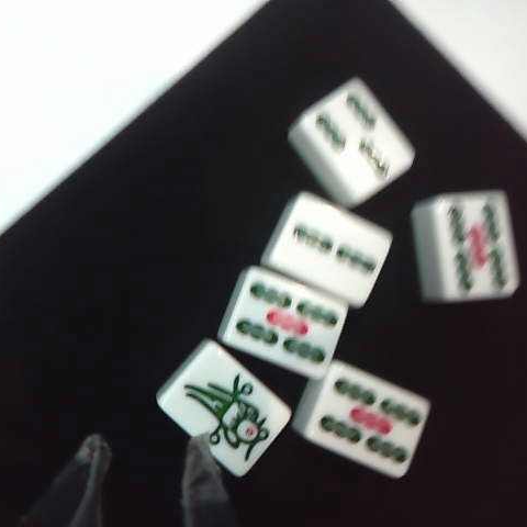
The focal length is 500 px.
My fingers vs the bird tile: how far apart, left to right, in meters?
Right: 0.021 metres
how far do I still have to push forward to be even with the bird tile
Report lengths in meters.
Roughly 0.077 metres
